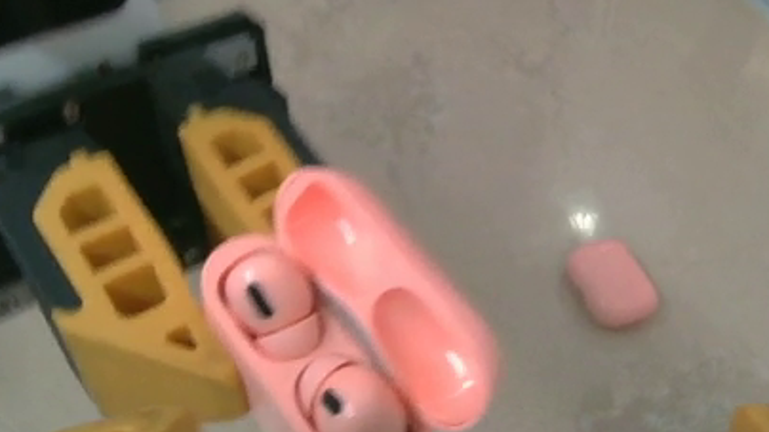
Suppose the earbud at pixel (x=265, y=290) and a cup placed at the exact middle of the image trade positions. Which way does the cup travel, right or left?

left

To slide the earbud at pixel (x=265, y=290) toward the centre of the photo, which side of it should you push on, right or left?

left

